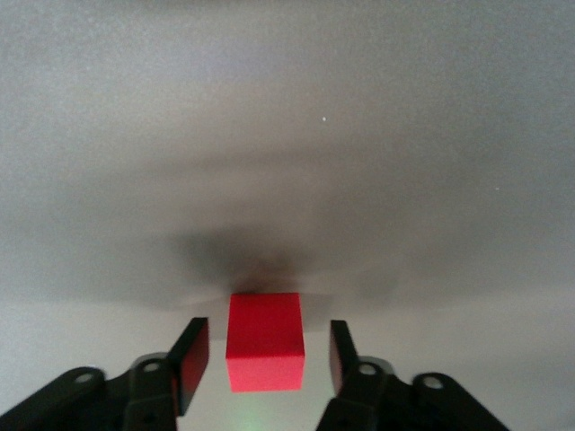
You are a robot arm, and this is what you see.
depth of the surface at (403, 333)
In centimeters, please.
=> 20.3 centimeters.
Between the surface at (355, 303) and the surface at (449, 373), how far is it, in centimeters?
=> 11.8 centimeters.
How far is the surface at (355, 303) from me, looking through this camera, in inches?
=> 7.1 inches.
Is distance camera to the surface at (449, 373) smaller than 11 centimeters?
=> No.
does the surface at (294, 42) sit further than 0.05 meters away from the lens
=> Yes.
